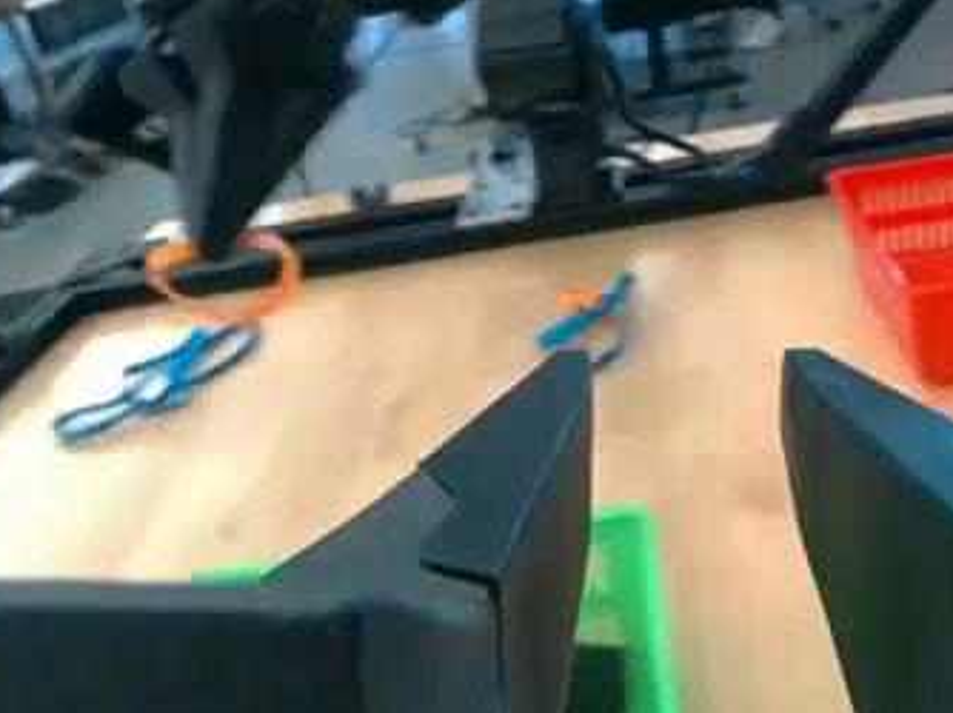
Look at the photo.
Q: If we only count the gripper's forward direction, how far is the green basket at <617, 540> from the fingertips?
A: 142 millimeters along the approach axis.
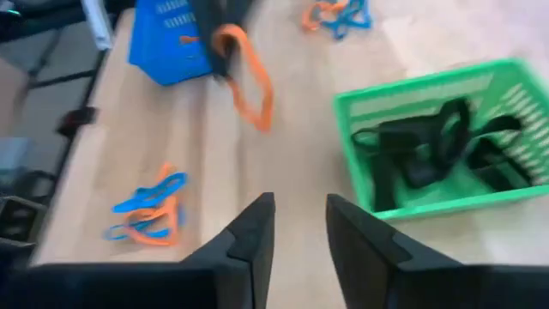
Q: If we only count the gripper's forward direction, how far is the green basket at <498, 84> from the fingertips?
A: 141 millimeters along the approach axis.
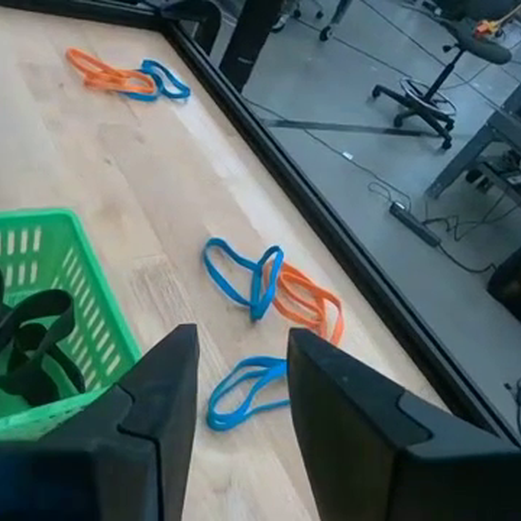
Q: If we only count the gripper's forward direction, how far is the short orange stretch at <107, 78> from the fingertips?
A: 408 millimeters along the approach axis.
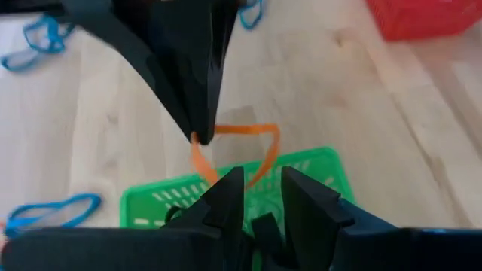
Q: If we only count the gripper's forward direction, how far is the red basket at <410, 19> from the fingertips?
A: 171 millimeters along the approach axis.
